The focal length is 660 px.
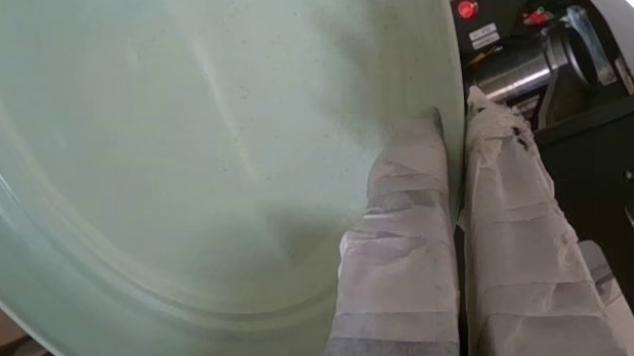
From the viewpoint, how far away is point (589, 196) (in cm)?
24.6

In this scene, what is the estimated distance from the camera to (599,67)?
0.859 meters

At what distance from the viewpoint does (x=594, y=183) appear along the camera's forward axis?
24.3 centimetres

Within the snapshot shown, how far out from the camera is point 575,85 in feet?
2.966

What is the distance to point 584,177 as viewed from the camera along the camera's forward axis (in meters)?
0.245

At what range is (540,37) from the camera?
899 millimetres

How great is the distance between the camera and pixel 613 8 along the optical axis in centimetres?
78.6
